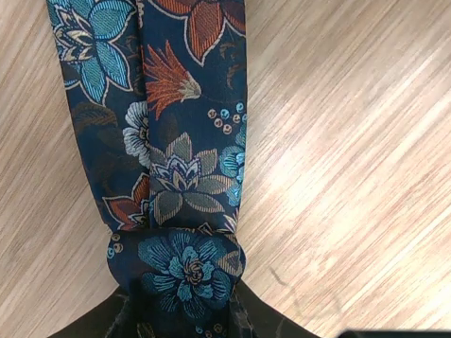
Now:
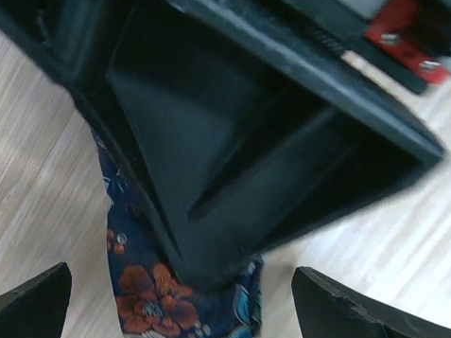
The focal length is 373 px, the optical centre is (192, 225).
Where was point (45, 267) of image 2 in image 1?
[60, 315]
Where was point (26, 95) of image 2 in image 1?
[45, 151]
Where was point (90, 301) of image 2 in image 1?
out of view
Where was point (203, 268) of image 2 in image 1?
moved
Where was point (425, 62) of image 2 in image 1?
moved
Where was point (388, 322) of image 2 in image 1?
on the gripper
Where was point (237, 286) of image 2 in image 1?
moved
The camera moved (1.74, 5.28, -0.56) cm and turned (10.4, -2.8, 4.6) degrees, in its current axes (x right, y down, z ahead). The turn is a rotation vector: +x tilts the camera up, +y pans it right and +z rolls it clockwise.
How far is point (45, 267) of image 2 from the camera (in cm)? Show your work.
Same point in image 1: (60, 315)
Lens distortion: small
Without the rotation = (60, 315) rotated by (-10.4, 2.8, -4.6) degrees = (83, 399)
Parallax in y = 399 - 267 = 132 px
Pixels from centre = 399 - 225 = 174 px
Depth = (focal length * move down - pixels from centre * move ahead) / parallax = (373 * 5.28 - 174 * (-0.56)) / 132 = (1969.44 - (-97.44)) / 132 = 2066.88 / 132 = 15.7 cm
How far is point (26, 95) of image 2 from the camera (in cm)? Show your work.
Same point in image 1: (45, 151)
Lens distortion: small
Without the rotation = (45, 151) rotated by (-10.4, 2.8, -4.6) degrees = (65, 231)
Parallax in y = 231 - 95 = 136 px
Pixels from centre = 231 - 225 = 6 px
Depth = (focal length * move down - pixels from centre * move ahead) / parallax = (373 * 5.28 - 6 * (-0.56)) / 136 = (1969.44 - (-3.36)) / 136 = 1972.8 / 136 = 14.5 cm
